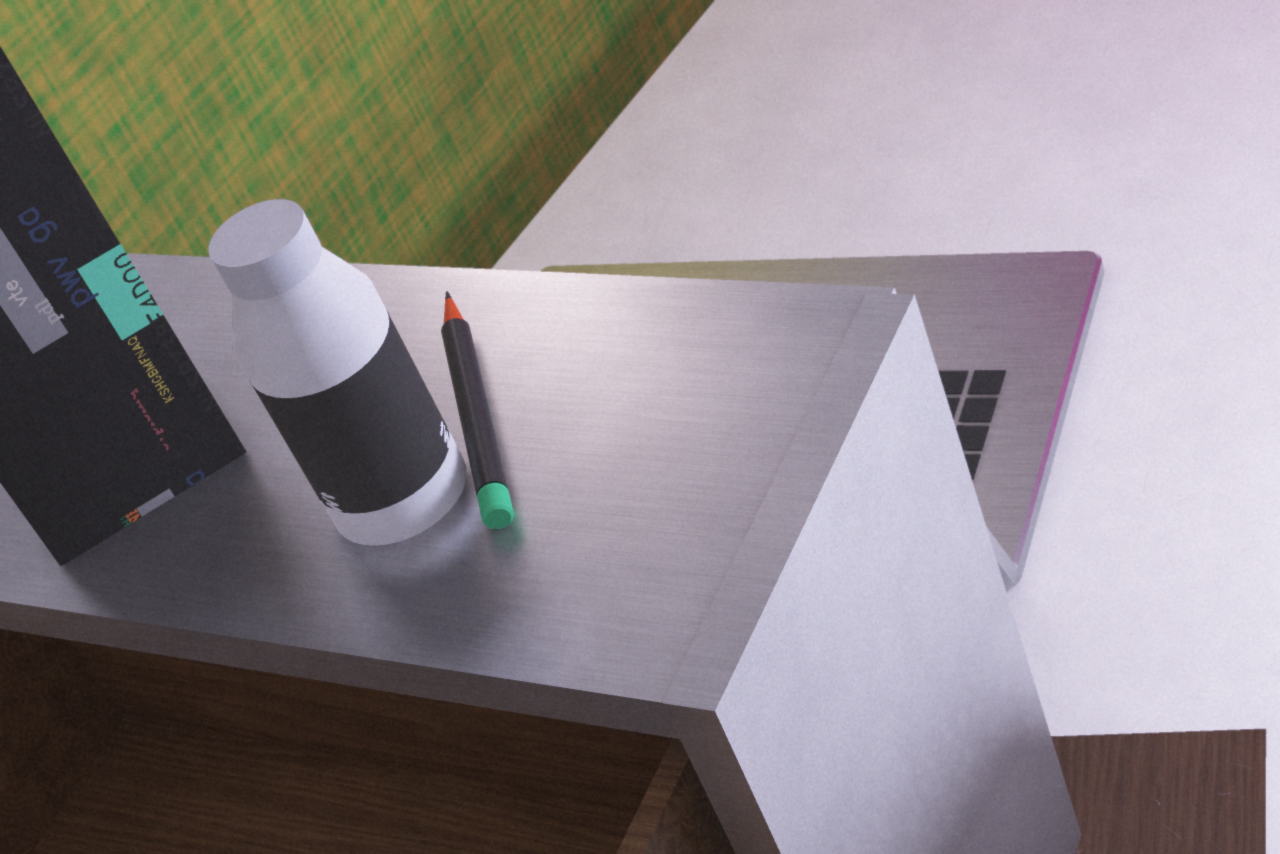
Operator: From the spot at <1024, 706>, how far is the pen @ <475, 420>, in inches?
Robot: 9.8
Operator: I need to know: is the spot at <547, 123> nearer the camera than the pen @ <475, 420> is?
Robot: Nope.
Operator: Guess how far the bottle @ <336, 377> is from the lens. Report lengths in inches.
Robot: 25.7
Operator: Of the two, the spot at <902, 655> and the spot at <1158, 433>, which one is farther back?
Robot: spot at <1158, 433>
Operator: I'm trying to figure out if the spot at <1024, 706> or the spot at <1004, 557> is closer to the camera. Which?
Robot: spot at <1024, 706>
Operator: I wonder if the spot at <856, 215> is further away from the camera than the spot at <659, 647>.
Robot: Yep.
